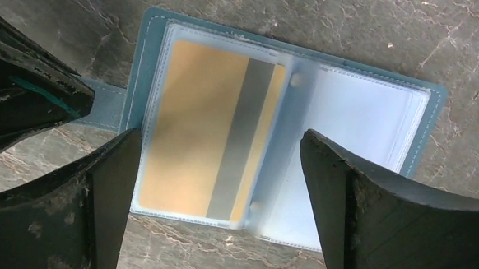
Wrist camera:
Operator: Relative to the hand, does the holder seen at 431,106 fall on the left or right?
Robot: For the holder seen at 431,106, it's right.
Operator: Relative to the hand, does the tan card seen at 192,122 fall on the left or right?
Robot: For the tan card seen at 192,122, it's left.
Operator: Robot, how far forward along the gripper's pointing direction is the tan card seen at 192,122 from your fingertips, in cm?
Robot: Something like 0.8 centimeters.
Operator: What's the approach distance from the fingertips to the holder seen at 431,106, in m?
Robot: 0.028 meters or so.
